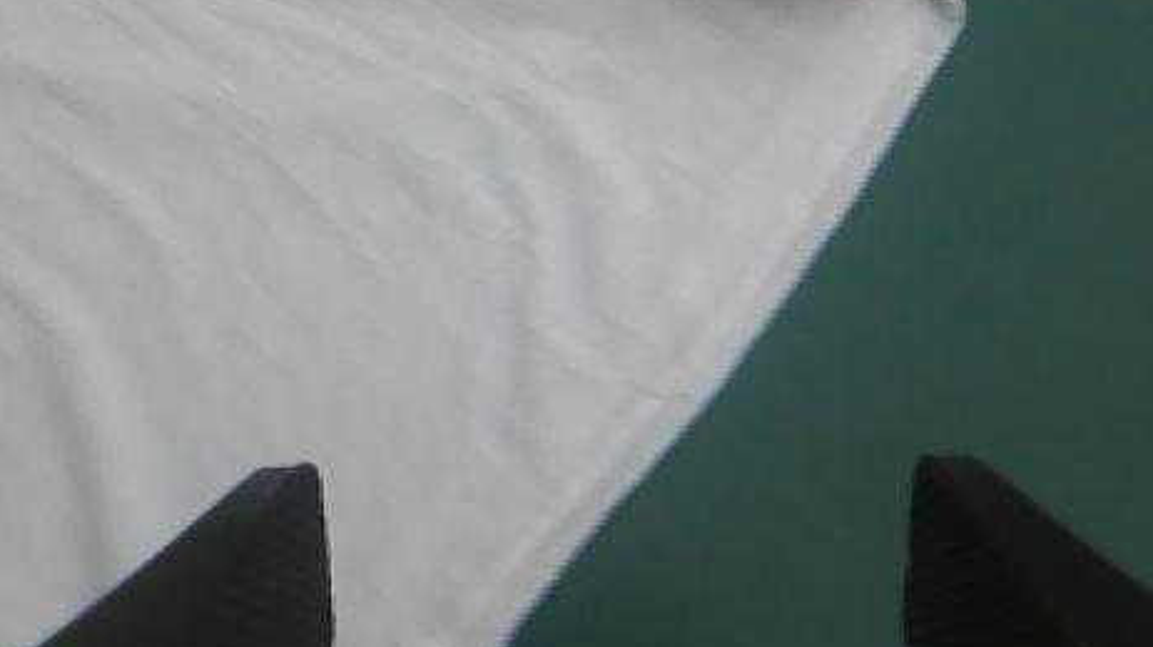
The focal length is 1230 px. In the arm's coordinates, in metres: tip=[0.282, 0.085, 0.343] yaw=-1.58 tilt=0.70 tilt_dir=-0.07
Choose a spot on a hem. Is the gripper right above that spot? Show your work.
Hem: at (795, 237)
Going straight down, the gripper lands at: (546, 620)
Error right in the image ≈ 0.079 m
Error up in the image ≈ 0.123 m
Image right, in the arm's axes = (cos(yaw), sin(yaw)) = (cos(-1.58), sin(-1.58)) = (-0.009, -1.000)
Image up, in the arm's axes = (-sin(yaw), cos(yaw)) = (1.000, -0.009)
Move = error right × image right + error up × image up = 0.079 × (-0.009, -1.000) + 0.123 × (1.000, -0.009) = (0.122, -0.080) m
Target = tip + move = (0.282, 0.085) + (0.122, -0.080) = (0.404, 0.005) m
Distance to move = √(0.122² + (-0.080)²) = 0.146 m
Lined up (within 0.02 m)? 0.146 ≥ 0.02, so no
